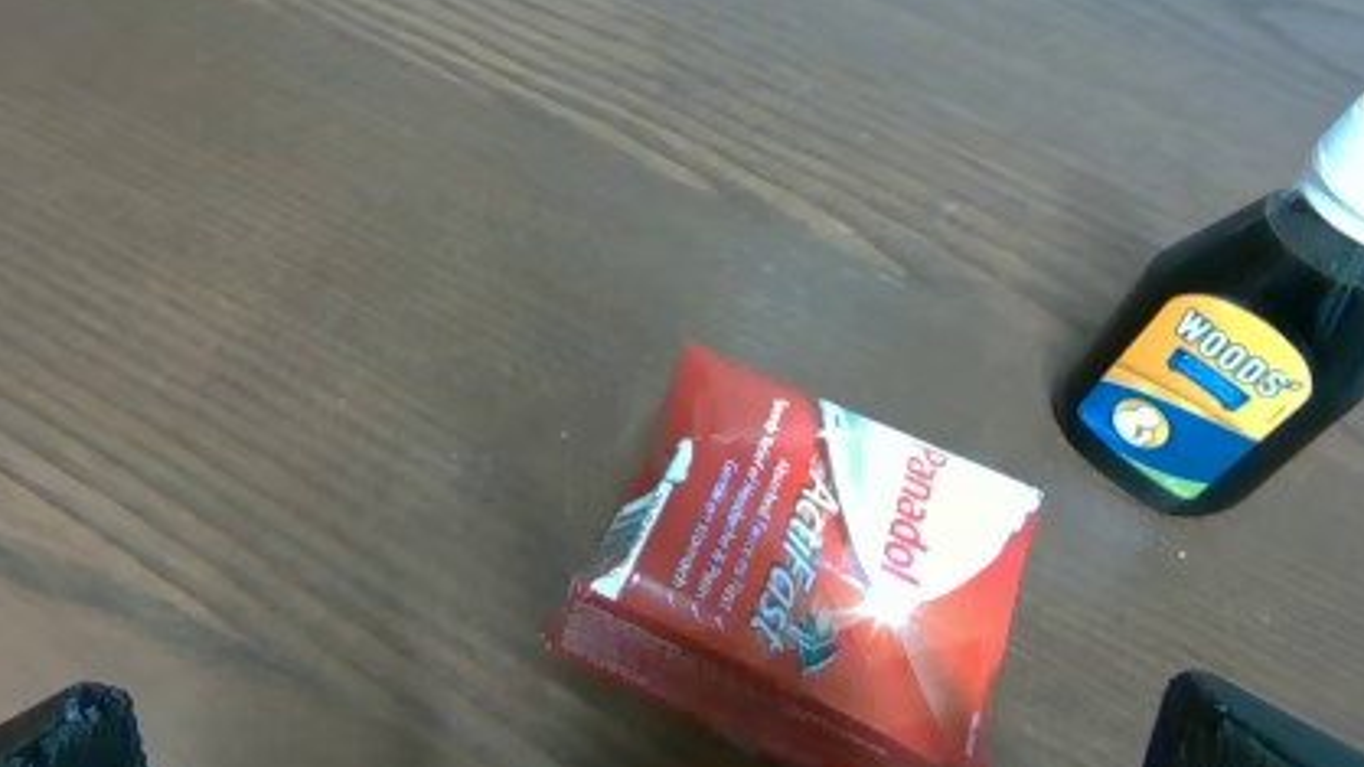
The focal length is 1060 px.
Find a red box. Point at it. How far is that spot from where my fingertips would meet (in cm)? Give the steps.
Where the fingertips would meet: pixel (611, 735), depth ≈ 9.5 cm
Red box: pixel (797, 592), depth ≈ 20.3 cm
Ahead = object depth - fingertip depth = 20.3 - 9.5 = 10.8 cm
Right of the fingertips ≈ 3.5 cm
Down from the fingertips ≈ 1.1 cm
Distance = sqrt(ahead^2 + right^2 + down^2) = sqrt(10.8^2 + 3.5^2 + 1.1^2) = 11.4 cm
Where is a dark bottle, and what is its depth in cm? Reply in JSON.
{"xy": [1235, 357], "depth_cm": 23.2}
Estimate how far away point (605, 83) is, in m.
0.35
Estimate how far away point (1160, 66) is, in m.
0.41
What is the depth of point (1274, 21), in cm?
44.6
